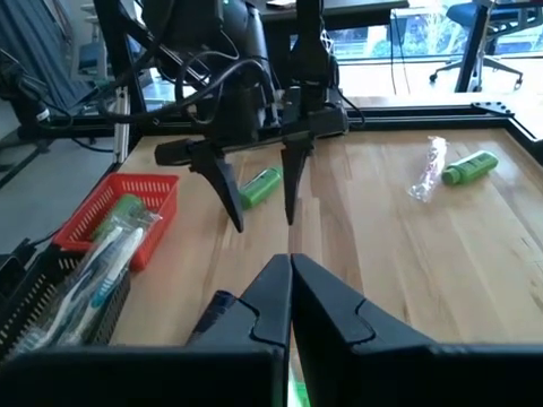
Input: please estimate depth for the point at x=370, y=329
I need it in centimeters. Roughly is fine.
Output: roughly 6cm
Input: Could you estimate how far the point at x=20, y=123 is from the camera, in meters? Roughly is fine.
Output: roughly 0.78m
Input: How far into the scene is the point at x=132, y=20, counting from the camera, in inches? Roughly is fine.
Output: roughly 25in
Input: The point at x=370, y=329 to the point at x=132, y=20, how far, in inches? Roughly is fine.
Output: roughly 28in
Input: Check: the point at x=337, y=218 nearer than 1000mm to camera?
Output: yep
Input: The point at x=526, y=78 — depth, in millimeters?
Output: roughly 3115mm
